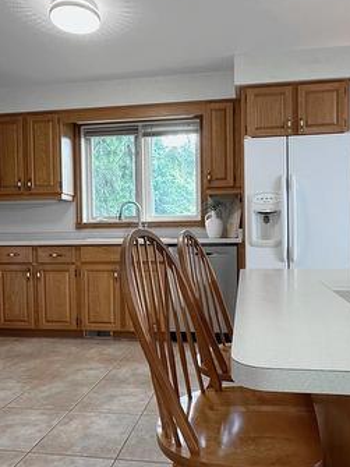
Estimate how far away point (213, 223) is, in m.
3.660
